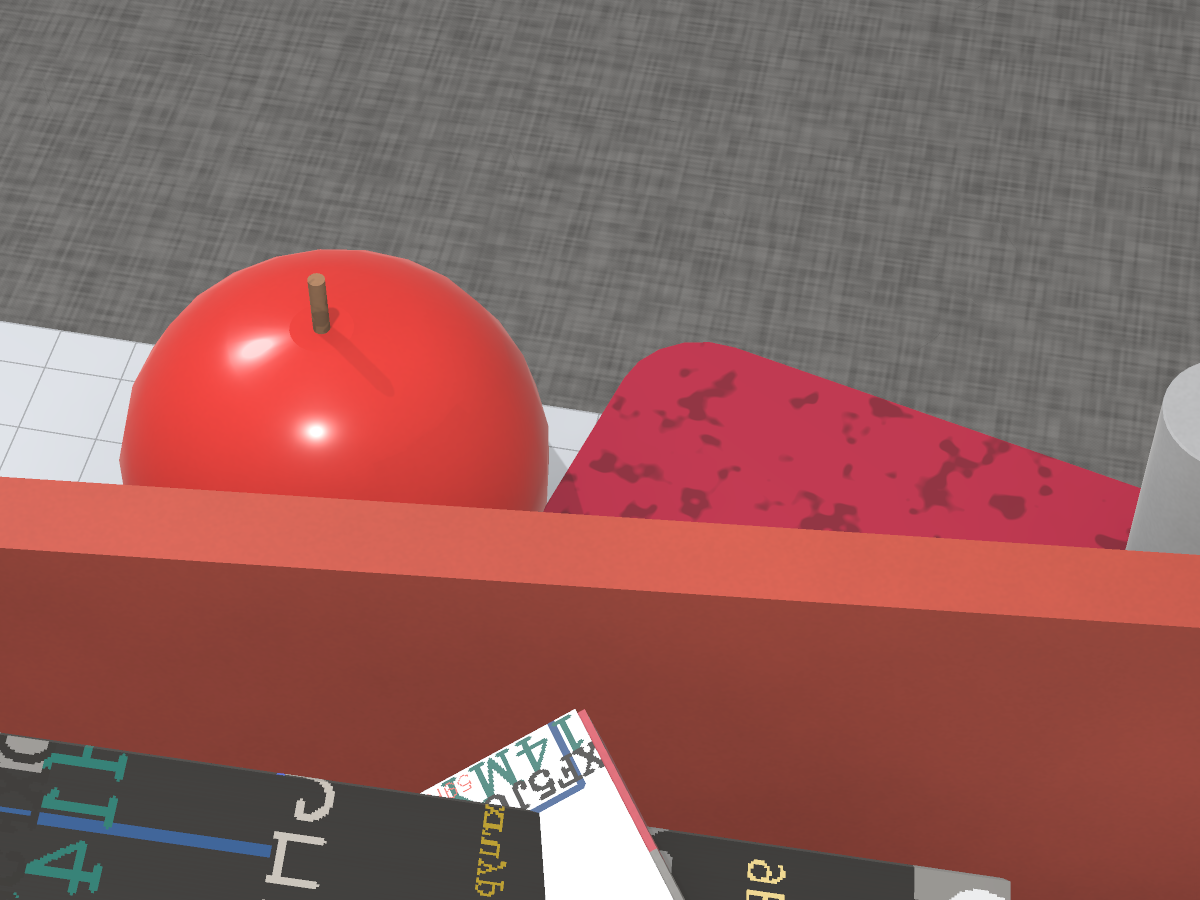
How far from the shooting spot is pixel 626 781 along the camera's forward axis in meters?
0.376

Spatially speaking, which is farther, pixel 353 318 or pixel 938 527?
pixel 938 527

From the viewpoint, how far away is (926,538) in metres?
0.347

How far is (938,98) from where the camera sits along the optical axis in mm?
1783

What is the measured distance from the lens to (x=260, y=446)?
0.382m

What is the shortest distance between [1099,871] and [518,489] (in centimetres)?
10.0

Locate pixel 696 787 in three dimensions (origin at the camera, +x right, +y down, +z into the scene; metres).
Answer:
(0.013, 0.047, 0.376)

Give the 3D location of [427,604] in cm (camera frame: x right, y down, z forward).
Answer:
(-2.2, 2.0, 34.7)

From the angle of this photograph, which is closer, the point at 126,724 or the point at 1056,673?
the point at 1056,673

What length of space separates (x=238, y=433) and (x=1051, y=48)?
1.499m

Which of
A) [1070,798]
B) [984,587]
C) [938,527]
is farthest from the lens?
[938,527]

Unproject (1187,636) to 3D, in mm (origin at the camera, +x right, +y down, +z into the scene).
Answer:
(74, 23, 340)

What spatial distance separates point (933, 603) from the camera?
340 millimetres

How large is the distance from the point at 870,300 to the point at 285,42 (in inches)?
17.57

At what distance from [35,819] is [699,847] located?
78mm

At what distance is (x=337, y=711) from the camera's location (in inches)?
14.50

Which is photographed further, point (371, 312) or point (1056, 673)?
point (371, 312)

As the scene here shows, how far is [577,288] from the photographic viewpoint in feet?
5.489

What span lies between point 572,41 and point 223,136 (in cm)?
24.5

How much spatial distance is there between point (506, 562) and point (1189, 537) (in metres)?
0.120

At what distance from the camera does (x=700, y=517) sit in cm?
44.4

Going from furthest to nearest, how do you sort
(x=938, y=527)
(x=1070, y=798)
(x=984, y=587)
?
(x=938, y=527) → (x=1070, y=798) → (x=984, y=587)

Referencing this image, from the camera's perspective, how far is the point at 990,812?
0.375 meters
